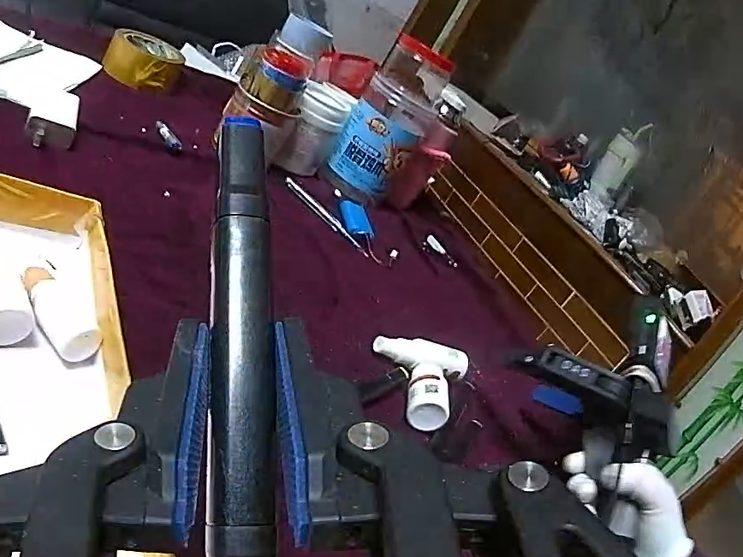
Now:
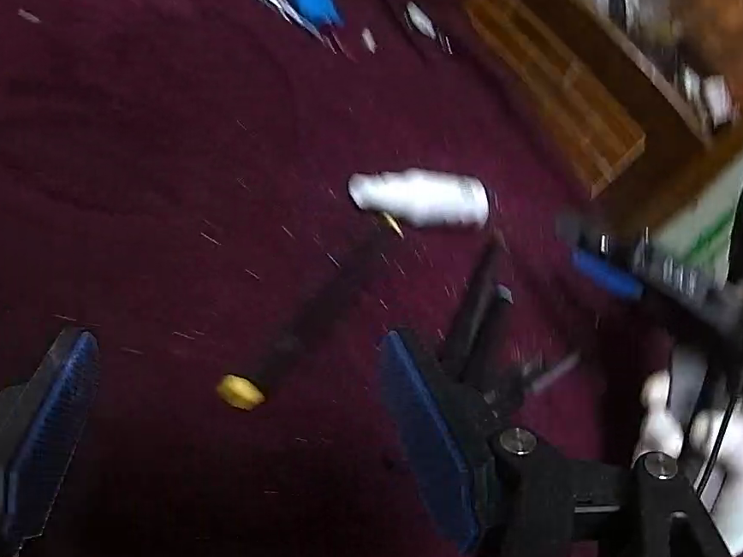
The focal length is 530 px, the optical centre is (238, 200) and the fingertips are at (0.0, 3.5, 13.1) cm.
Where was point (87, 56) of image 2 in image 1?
[202, 227]
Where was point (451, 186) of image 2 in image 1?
[443, 350]
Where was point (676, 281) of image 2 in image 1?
[572, 370]
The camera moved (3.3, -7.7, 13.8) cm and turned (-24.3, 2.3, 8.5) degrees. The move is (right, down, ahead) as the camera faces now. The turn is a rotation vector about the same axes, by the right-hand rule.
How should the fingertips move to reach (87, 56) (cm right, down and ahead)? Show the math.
Same point in image 1: (202, 227)
Lens distortion: too large to triangulate
Estimated depth ≈ 30.9 cm
Right of the camera ≈ -9.3 cm
Down from the camera ≈ -8.9 cm
From the fingertips = (right, down, depth) - fingertips = (-9.3, -8.9, 30.9) - (0.0, 3.5, 13.1) = (-9.3, -12.4, 17.8) cm
Between the fingers? no
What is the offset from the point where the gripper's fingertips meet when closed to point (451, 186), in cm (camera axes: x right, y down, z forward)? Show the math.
Same point in image 1: (443, 350)
Lens distortion: too large to triangulate
Estimated depth ≈ 32.0 cm
Right of the camera ≈ 13.6 cm
Down from the camera ≈ -0.9 cm
From the fingertips = (right, down, depth) - fingertips = (13.6, -0.9, 32.0) - (0.0, 3.5, 13.1) = (13.6, -4.4, 18.9) cm
Between the fingers? no
